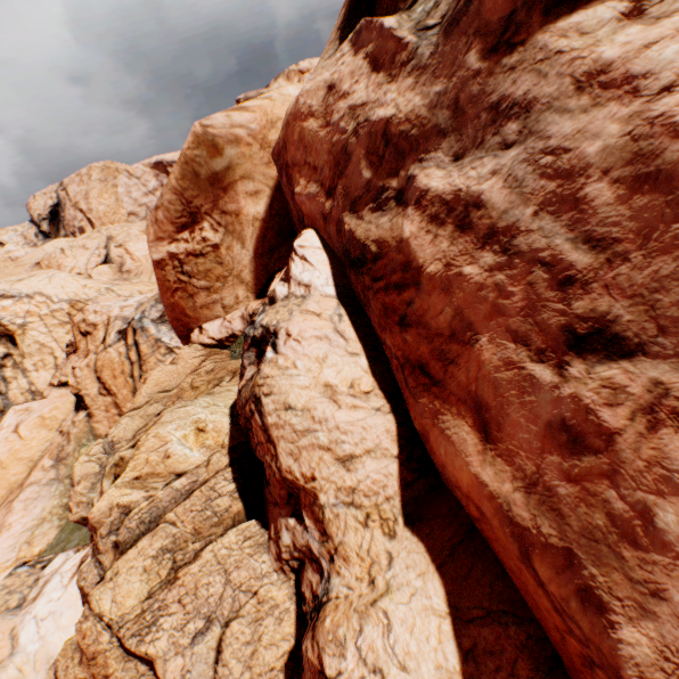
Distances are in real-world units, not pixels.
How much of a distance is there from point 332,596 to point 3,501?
27.3 meters

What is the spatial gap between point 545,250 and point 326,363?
1.75m

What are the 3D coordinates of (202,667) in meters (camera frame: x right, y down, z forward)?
(-1.18, 2.83, 3.24)

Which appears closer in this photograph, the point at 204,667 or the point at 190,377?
the point at 204,667

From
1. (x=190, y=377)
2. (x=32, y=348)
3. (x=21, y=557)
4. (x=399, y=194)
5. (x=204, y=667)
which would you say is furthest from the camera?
(x=32, y=348)

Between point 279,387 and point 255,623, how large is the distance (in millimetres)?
2064

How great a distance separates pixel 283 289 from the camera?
145 inches

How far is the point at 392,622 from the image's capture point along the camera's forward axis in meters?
2.38

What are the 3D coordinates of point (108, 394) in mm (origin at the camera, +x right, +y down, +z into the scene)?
(-13469, 3197, 21669)

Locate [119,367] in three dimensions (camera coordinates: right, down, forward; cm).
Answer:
(-1265, 157, 2126)

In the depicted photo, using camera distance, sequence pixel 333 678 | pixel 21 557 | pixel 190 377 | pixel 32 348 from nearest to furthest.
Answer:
pixel 333 678
pixel 190 377
pixel 21 557
pixel 32 348

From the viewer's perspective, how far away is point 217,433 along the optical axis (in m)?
4.14

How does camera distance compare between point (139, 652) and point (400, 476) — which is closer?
point (400, 476)

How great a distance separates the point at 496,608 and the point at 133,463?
3.70 metres

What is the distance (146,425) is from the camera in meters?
4.82

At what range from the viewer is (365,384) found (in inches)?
118

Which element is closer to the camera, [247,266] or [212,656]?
[212,656]

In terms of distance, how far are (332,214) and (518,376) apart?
7.95 feet

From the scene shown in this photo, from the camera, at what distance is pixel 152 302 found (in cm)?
2190

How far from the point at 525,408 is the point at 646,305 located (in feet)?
2.36

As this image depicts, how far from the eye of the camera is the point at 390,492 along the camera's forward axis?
2.83 meters

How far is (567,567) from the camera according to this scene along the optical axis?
5.54ft

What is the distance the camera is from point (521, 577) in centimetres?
209
